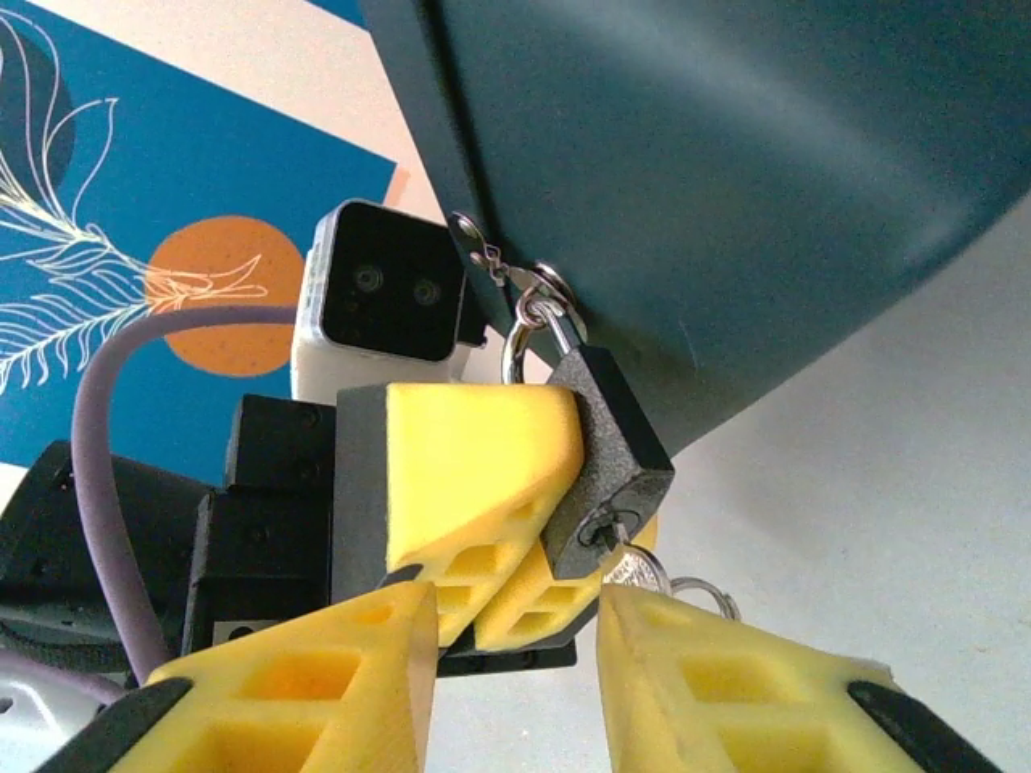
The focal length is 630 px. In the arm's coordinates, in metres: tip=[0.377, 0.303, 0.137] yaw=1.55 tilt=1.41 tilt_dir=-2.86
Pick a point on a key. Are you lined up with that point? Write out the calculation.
Key: pixel (645, 567)
Where the gripper would land if it went straight down: right of the image
Offset right in the image ≈ -0.009 m
Offset up in the image ≈ 0.020 m
Image right, in the arm's axes = (cos(yaw), sin(yaw)) = (cos(1.55), sin(1.55)) = (0.021, 1.000)
Image up, in the arm's axes = (-sin(yaw), cos(yaw)) = (-1.000, 0.021)
Move = offset right * image right + offset up * image up = -0.009 * (0.021, 1.000) + 0.020 * (-1.000, 0.021) = (-0.020, -0.009) m
Goal = tip + move = (0.377, 0.303) + (-0.020, -0.009) = (0.357, 0.294) m
Distance to move = sqrt((-0.020)^2 + (-0.009)^2) = 0.022 m
Lined up (within 0.02 m)? 0.022 >= 0.02, so no
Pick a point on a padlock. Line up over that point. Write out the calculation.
Padlock: pixel (612, 459)
Where the gripper would land if it went straight down: right of the image
Offset right in the image ≈ 0.018 m (measured in the arm's xy plane; from this camera angle, the point appears left of the landing spot)
Offset up in the image ≈ 0.019 m
Image right, in the arm's axes = (cos(yaw), sin(yaw)) = (cos(1.55), sin(1.55)) = (0.021, 1.000)
Image up, in the arm's axes = (-sin(yaw), cos(yaw)) = (-1.000, 0.021)
Move = offset right * image right + offset up * image up = 0.018 * (0.021, 1.000) + 0.019 * (-1.000, 0.021) = (-0.019, 0.018) m
Goal = tip + move = (0.377, 0.303) + (-0.019, 0.018) = (0.358, 0.321) m
Distance to move = sqrt((-0.019)^2 + 0.018^2) = 0.026 m
Lined up before the move (within 0.02 m)? 0.026 >= 0.02, so no
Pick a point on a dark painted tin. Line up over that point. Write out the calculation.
Dark painted tin: pixel (725, 194)
Where the gripper would land if it went straight down: right of the image
Offset right in the image ≈ 0.061 m (measured in the arm's xy plane; from this camera angle, the point appears left of the landing spot)
Offset up in the image ≈ 0.019 m
Image right, in the arm's axes = (cos(yaw), sin(yaw)) = (cos(1.55), sin(1.55)) = (0.021, 1.000)
Image up, in the arm's axes = (-sin(yaw), cos(yaw)) = (-1.000, 0.021)
Move = offset right * image right + offset up * image up = 0.061 * (0.021, 1.000) + 0.019 * (-1.000, 0.021) = (-0.018, 0.061) m
Goal = tip + move = (0.377, 0.303) + (-0.018, 0.061) = (0.359, 0.364) m
Distance to move = sqrt((-0.018)^2 + 0.061^2) = 0.064 m
Lined up before the move (within 0.02 m)? 0.064 >= 0.02, so no
